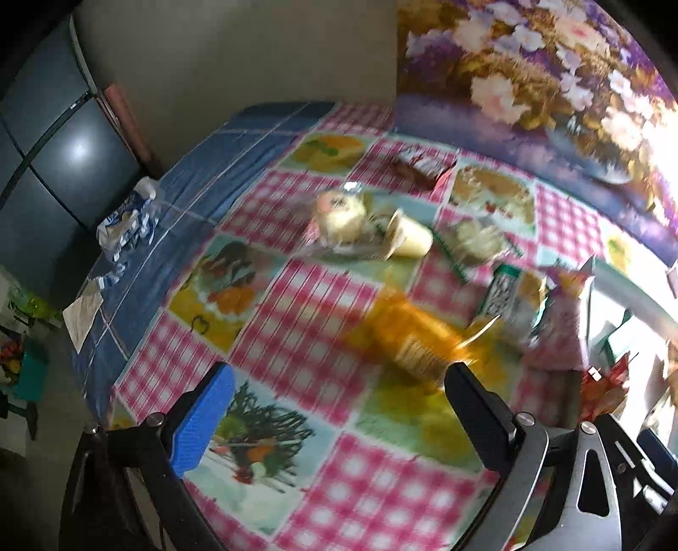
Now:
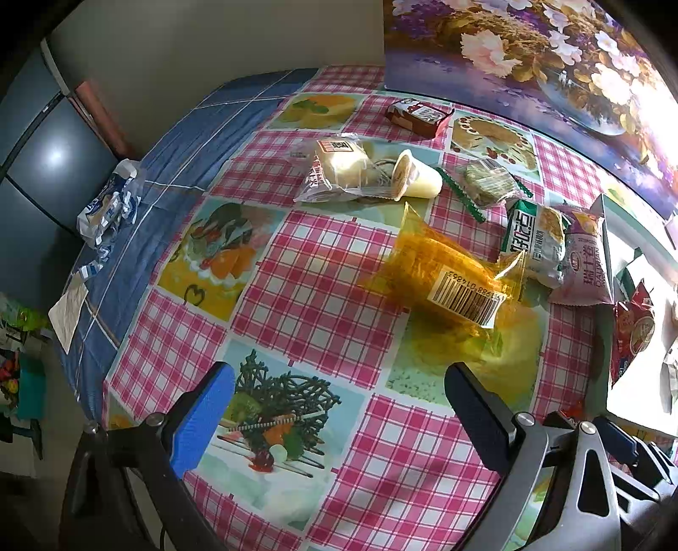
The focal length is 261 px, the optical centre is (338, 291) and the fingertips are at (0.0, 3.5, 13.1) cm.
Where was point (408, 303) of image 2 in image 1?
[382, 358]
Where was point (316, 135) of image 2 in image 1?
[322, 181]
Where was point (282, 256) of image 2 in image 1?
[279, 301]
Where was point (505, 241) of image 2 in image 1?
[482, 305]
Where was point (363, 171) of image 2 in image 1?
[357, 229]
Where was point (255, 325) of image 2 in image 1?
[250, 360]
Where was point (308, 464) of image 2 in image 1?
[282, 482]
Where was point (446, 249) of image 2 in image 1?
[417, 316]
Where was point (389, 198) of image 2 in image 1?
[379, 257]
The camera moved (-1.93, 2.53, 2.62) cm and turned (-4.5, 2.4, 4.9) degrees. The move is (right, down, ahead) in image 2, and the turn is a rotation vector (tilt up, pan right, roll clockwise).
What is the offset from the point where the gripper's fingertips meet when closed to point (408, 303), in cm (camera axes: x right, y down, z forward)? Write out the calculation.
In image 1: (382, 358)
Lens distortion: small
Without the rotation = (382, 358) rotated by (4.5, -2.4, -4.9) degrees = (375, 333)
Disparity in x = 375 − 408 = -33 px
Pixels from centre = 375 − 338 = 37 px
Depth = (focal length × move right − pixels from centre × move ahead) / disparity = (261 × (-1.93) − 37 × 2.62) / (-33) = (-503.73 − 96.94) / (-33) = -600.67 / (-33) = 18.2 cm
Right of the camera = (x − centre x) × depth / focal length = (408 − 338) × 18.2 / 261 = 4.9 cm
Down from the camera = (y − centre y) × depth / focal length = (303 − 291) × 18.2 / 261 = 0.8 cm
From the fingertips = (right, down, depth) − fingertips = (4.9, 0.8, 18.2) − (0.0, 3.5, 13.1) = (4.9, -2.7, 5.1) cm
Is that point where the fingertips would close? no
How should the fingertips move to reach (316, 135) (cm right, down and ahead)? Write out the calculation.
In image 1: (322, 181)
Lens distortion: too large to triangulate
Depth by eye ≈ 27.6 cm
Right of the camera ≈ -2.6 cm
Down from the camera ≈ -19.0 cm
From the fingertips = (right, down, depth) − fingertips = (-2.6, -19.0, 27.6) − (0.0, 3.5, 13.1) = (-2.6, -22.5, 14.5) cm
Is that point where the fingertips would close? no
